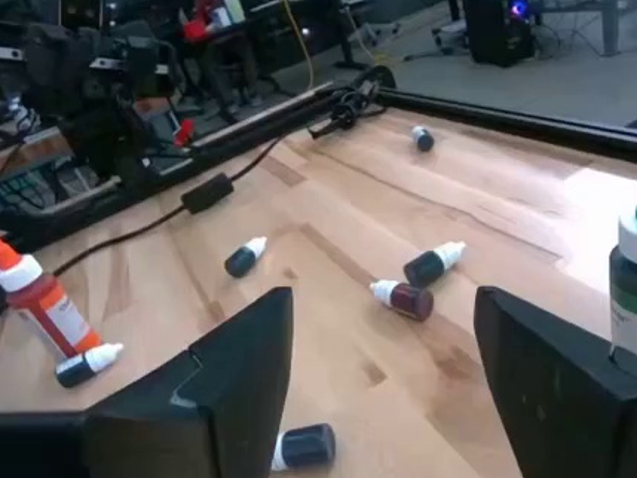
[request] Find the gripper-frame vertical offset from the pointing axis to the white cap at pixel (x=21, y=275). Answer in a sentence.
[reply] It's 9.6 cm down in the gripper's frame.
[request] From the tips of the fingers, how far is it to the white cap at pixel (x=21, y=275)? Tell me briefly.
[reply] Approximately 34.1 cm.
